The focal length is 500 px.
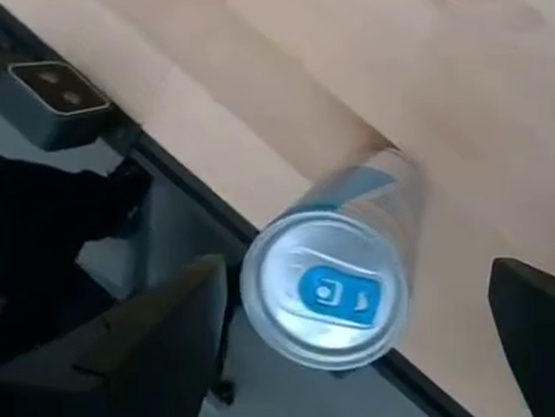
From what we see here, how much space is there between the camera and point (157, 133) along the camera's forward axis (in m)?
0.308

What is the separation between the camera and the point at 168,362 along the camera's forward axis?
77 millimetres

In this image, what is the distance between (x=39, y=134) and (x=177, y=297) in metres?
0.224

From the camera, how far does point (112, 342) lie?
0.224 feet

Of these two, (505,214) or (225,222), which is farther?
(225,222)

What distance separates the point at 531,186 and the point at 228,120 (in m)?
0.170

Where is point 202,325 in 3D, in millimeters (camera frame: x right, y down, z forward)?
(-13, 21, 91)

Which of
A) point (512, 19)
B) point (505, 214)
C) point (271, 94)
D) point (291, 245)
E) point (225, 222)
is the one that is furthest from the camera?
point (225, 222)

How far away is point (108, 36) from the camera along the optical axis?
0.302 metres

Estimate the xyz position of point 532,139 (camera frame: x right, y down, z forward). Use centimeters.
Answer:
(12.9, -3.5, 24.1)

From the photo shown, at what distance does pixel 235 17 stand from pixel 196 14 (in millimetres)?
24

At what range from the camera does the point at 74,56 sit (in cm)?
31.3

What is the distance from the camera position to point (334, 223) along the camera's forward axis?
6.11 inches

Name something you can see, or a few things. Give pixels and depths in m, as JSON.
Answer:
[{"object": "upright blue-topped can", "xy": [323, 290], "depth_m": 0.160}, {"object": "metal bracket", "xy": [49, 90], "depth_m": 0.276}]

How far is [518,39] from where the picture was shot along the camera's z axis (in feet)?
0.757

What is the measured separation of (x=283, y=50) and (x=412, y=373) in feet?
0.671

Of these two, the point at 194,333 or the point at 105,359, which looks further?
the point at 194,333

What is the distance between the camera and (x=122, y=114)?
12.24 inches
